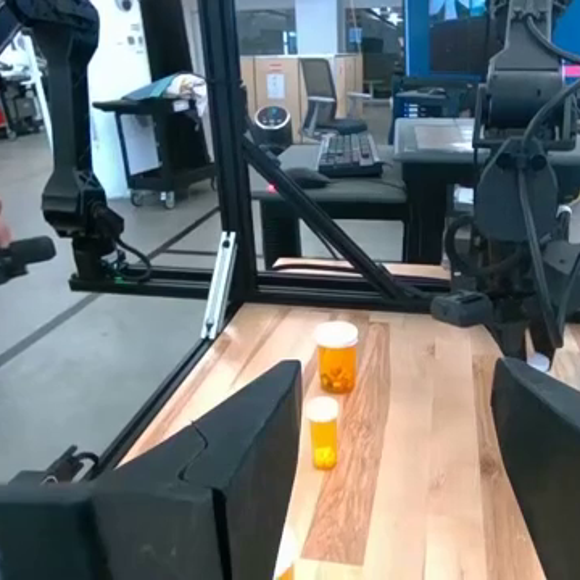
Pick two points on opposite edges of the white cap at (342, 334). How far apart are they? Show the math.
Actual size: about 4.4 cm
Opposite edges: (316, 334), (358, 334)
Size in pixels = 358 - 316 = 42 px
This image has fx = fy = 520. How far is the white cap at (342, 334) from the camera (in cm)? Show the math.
Depth = focal length * actual size / size in pixels = 520 * 4.4 / 42 = 54.5 cm
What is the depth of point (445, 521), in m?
0.405
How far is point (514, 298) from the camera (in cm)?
43.7
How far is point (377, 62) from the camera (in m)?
4.600
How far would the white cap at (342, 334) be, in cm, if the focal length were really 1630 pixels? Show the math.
Depth = focal length * actual size / size in pixels = 1630 * 4.4 / 42 = 170.8 cm
